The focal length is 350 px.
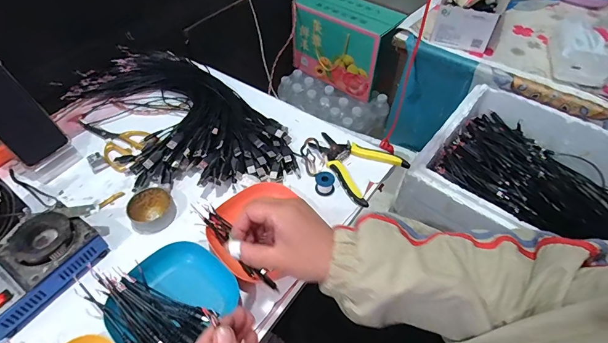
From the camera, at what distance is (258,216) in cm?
35.3

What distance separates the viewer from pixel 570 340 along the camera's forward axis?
0.847ft

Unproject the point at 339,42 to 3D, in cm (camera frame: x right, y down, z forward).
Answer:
(10.5, -38.8, 105.7)

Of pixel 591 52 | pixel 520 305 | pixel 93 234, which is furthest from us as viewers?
pixel 591 52

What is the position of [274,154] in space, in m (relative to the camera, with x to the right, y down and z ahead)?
(-0.048, -0.027, 0.567)

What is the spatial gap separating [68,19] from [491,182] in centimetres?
83.1

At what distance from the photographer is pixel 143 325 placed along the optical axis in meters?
0.409

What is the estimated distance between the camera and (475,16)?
72.2cm

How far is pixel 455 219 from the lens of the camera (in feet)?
1.997

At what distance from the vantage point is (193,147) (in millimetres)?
568

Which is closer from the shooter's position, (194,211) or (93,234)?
(93,234)

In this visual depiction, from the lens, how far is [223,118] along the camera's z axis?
2.022 feet

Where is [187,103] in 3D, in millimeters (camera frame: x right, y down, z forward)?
(-220, -129, 665)

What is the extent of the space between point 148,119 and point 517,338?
24.98 inches

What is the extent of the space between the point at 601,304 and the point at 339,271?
0.190m

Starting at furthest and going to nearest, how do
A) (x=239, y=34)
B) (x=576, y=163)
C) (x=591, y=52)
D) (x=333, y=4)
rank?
(x=333, y=4) > (x=239, y=34) > (x=576, y=163) > (x=591, y=52)

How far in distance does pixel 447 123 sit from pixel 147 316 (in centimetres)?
59.2

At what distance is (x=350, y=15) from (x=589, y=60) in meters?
0.605

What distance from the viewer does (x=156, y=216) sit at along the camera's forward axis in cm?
52.7

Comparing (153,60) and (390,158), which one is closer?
(390,158)

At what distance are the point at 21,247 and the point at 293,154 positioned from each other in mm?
386

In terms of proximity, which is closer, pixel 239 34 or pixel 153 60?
pixel 153 60

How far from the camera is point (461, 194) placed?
0.581 meters
